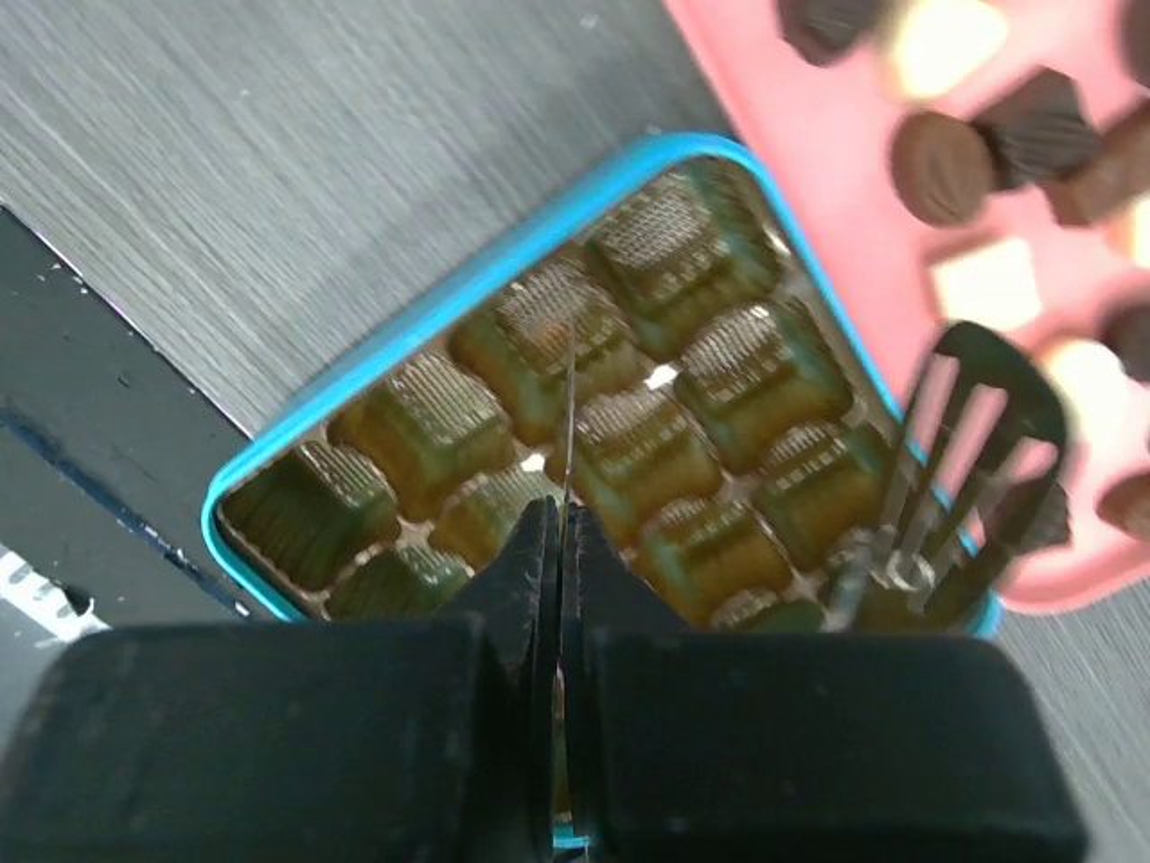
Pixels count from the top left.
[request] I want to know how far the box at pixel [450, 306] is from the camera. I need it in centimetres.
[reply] 17.3 cm
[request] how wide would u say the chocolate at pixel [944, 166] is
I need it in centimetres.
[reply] 3.5 cm
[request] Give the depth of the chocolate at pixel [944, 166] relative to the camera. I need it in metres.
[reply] 0.200 m
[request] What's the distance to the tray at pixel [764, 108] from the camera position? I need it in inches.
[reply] 8.0 in
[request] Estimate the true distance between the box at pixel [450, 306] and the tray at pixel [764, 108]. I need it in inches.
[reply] 4.4 in
